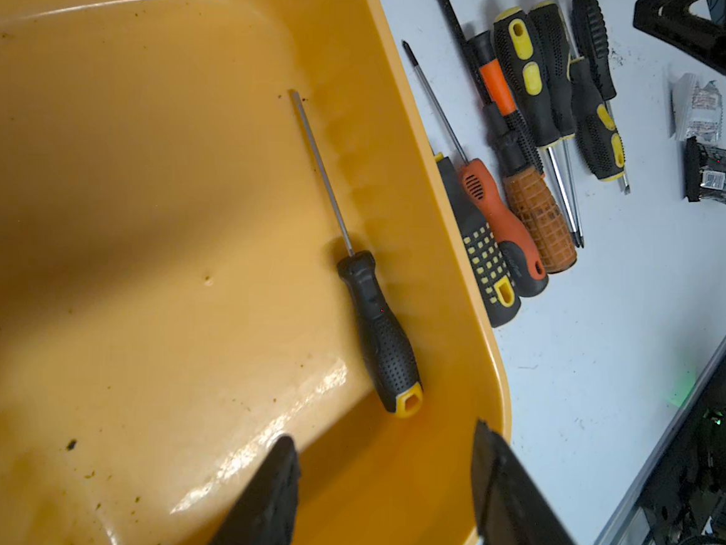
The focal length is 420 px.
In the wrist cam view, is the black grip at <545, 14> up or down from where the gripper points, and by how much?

72 mm up.

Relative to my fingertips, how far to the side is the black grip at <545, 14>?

101 mm right.

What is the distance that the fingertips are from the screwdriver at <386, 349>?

Approximately 99 mm.

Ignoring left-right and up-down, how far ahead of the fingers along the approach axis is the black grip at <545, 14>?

Approximately 228 mm.

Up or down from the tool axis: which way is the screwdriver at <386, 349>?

Down.

